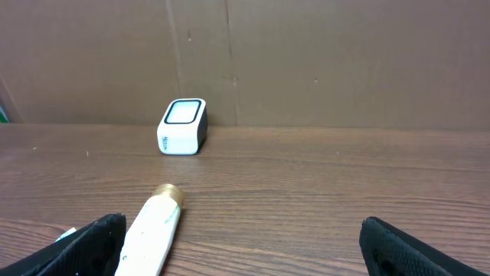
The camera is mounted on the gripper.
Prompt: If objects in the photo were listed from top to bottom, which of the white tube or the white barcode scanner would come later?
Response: the white tube

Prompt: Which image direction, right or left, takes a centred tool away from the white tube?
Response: right

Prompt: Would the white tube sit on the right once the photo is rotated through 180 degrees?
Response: yes

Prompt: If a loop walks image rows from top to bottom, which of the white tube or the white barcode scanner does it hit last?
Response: the white tube

